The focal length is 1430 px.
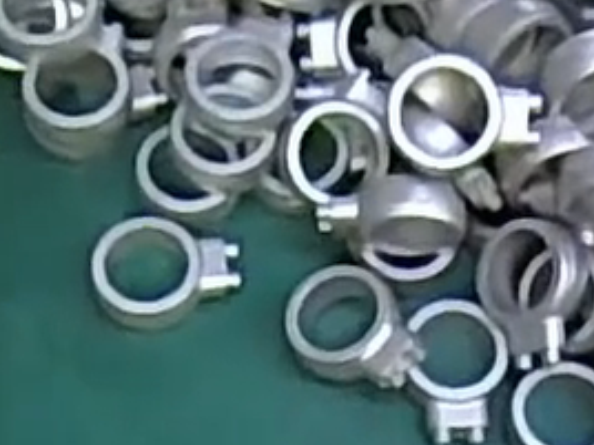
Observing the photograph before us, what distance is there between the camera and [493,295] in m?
0.335

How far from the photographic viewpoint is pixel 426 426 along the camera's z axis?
1.077ft

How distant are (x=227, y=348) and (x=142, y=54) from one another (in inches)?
3.10

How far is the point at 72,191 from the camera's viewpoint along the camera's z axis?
1.182 ft

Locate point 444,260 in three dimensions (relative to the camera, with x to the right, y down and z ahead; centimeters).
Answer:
(3.5, 0.9, 34.2)

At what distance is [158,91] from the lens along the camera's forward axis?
1.193 ft

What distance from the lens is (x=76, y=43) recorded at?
1.156 feet

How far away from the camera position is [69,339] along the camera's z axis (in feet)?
1.128

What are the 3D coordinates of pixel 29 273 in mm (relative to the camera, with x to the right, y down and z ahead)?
(-64, 13, 351)

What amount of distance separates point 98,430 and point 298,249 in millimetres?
65

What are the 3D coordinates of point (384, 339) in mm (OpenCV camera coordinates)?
(20, 27, 325)

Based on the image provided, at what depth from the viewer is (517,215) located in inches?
13.08

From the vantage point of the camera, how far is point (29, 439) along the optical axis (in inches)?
13.18

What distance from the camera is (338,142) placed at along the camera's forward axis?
0.357m
